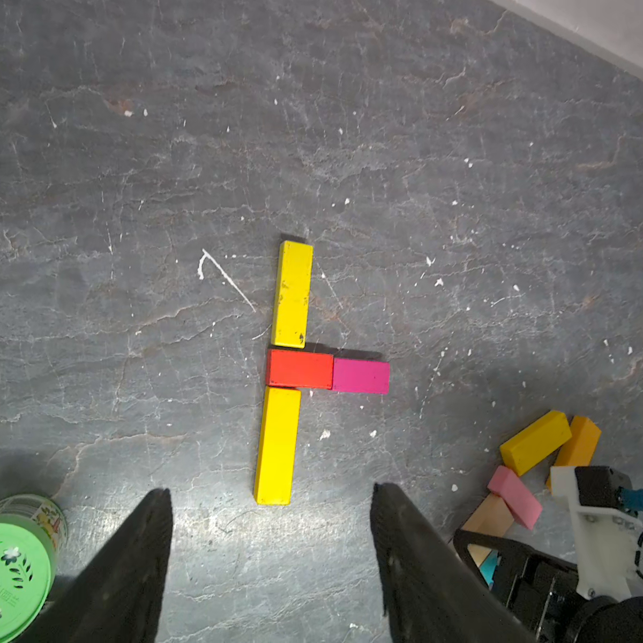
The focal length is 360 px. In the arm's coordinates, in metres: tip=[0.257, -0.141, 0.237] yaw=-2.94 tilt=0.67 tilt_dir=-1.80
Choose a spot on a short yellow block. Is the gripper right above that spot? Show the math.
Short yellow block: at (535, 442)
Spot straight below the gripper: (192, 409)
Offset right in the picture ≈ 0.363 m
Offset up in the picture ≈ -0.049 m
Picture right, in the arm's axes = (cos(yaw), sin(yaw)) = (cos(-2.94), sin(-2.94)) = (-0.980, -0.200)
Picture up, in the arm's axes = (-sin(yaw), cos(yaw)) = (0.200, -0.980)
Move = offset right × picture right + offset up × picture up = 0.363 × (-0.980, -0.200) + (-0.049) × (0.200, -0.980) = (-0.366, -0.025) m
Target = tip + move = (0.257, -0.141) + (-0.366, -0.025) = (-0.109, -0.166) m
Distance to move = √((-0.366)² + (-0.025)²) = 0.367 m
Lined up (within 0.02 m)? 0.367 ≥ 0.02, so no
